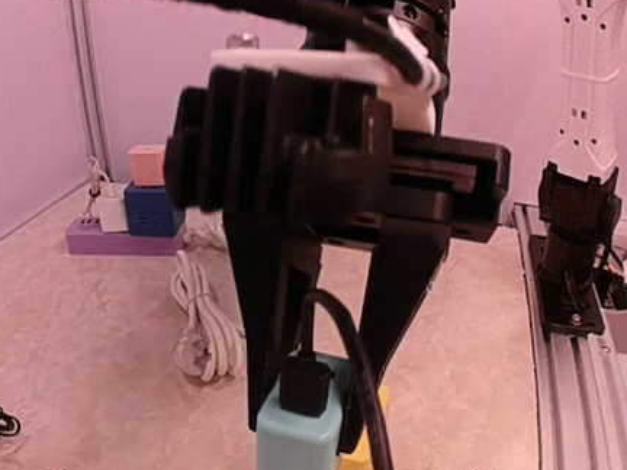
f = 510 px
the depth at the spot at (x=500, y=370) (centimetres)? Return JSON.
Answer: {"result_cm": 43.5}
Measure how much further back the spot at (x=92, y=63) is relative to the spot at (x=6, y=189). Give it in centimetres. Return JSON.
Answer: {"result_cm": 13.7}
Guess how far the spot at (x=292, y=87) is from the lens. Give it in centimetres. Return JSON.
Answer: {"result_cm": 7.8}
